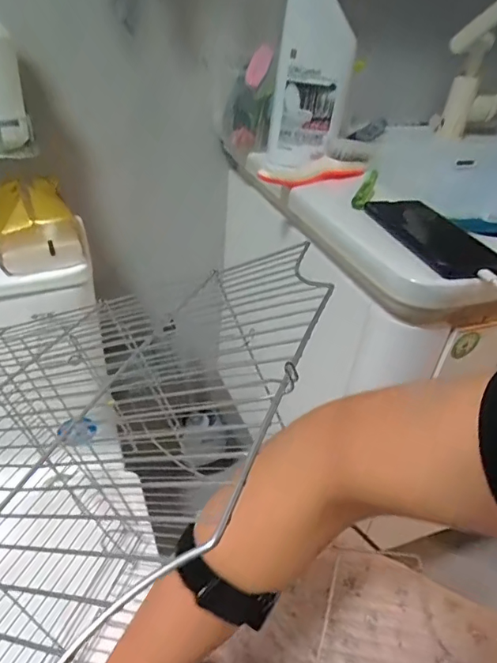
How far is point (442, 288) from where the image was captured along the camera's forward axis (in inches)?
16.80

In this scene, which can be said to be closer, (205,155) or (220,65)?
(220,65)

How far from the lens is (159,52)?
77.1cm

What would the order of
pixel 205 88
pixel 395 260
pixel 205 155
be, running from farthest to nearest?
pixel 205 155 → pixel 205 88 → pixel 395 260

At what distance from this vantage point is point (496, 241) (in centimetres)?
53.4

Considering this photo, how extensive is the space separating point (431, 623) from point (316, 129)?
0.57 meters

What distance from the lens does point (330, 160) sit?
2.065 feet

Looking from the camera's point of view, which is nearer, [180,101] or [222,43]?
[222,43]

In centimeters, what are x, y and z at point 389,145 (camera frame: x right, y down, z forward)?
(26.5, -35.1, 92.1)

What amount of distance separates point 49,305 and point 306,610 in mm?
440

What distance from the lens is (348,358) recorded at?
0.59 m

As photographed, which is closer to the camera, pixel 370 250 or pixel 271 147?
pixel 370 250

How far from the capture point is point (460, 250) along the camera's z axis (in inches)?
21.00

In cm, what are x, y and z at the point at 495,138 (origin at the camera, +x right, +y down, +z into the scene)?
(48.2, -37.7, 96.0)

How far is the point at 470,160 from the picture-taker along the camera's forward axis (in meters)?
0.88

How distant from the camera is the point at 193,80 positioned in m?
0.75

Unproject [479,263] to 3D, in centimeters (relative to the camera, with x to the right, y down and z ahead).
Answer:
(25.7, -7.5, 54.2)

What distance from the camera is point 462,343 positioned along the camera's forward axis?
49.7cm

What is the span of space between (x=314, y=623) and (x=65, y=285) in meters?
0.45

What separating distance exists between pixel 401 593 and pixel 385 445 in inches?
11.16

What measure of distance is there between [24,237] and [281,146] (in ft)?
1.12

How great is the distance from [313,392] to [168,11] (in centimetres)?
58.5

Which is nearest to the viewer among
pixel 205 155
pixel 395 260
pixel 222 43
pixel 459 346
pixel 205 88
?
pixel 395 260
